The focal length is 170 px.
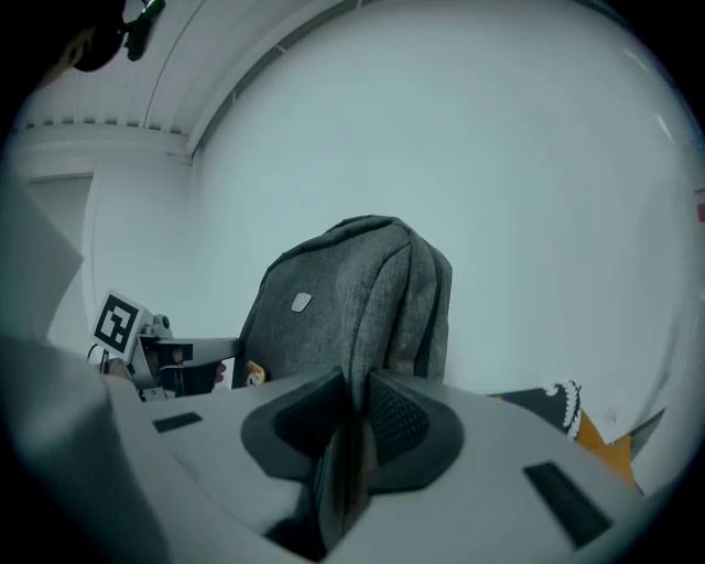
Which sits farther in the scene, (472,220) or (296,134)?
(296,134)

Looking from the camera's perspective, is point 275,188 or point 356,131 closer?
point 356,131

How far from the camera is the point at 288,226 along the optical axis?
24.88 inches

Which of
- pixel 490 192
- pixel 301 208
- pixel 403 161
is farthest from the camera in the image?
pixel 301 208

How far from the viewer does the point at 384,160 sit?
43.6cm

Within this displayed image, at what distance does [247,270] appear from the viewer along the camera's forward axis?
79.6 centimetres

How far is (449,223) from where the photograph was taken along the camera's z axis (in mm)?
395

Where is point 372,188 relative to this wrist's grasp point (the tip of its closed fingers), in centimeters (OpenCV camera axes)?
(6.1, -34.2, 36.2)

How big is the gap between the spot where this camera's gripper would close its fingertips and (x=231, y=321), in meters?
1.207

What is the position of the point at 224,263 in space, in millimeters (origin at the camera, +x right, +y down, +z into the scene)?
(-843, -127, 910)

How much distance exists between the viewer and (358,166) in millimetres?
474

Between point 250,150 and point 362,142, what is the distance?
28.26 inches

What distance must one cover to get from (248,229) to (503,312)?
3.567ft

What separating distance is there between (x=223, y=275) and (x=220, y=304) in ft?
0.776

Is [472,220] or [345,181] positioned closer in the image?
[472,220]

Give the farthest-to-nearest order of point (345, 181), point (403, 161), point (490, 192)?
1. point (345, 181)
2. point (403, 161)
3. point (490, 192)

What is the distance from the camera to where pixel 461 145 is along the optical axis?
33.6 centimetres

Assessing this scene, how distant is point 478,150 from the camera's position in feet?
1.041

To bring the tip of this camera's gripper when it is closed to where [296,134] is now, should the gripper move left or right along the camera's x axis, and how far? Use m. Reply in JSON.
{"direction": "left", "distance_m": 0.244}

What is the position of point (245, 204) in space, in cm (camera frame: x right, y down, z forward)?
(-58.9, -42.4, 74.9)

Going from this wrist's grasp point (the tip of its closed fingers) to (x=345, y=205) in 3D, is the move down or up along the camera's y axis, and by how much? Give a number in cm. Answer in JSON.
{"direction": "up", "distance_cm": 30.8}

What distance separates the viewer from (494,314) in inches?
14.52

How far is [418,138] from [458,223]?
0.925 feet

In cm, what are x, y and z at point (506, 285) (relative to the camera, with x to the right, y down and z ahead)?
(39.3, 0.6, 34.8)

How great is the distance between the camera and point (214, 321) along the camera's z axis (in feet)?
3.691

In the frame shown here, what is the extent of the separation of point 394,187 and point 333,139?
319 millimetres

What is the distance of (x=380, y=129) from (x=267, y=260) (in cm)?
68.9
